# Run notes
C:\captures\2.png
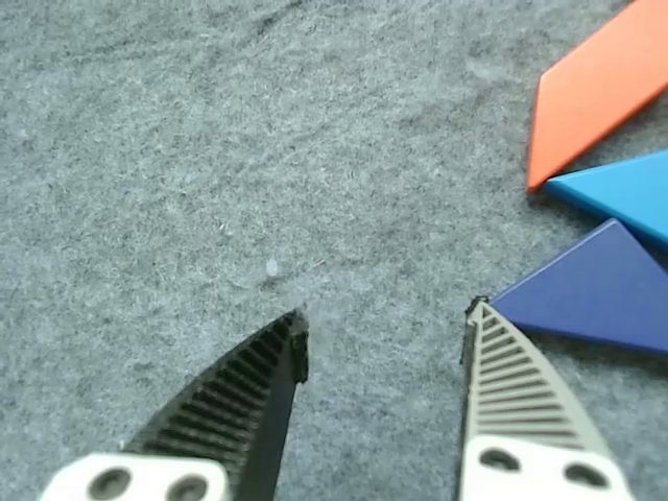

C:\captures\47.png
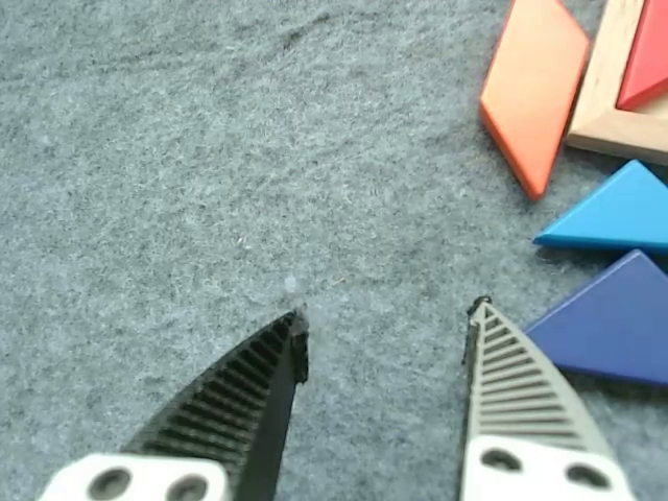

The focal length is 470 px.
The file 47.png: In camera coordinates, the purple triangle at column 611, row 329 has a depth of 12.2 centimeters.
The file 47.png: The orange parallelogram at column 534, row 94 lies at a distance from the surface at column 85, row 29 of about 18.8 centimeters.
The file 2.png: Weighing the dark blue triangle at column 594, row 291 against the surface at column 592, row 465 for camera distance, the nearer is the surface at column 592, row 465.
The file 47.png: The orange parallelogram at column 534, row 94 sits 13.9 centimeters from the camera.
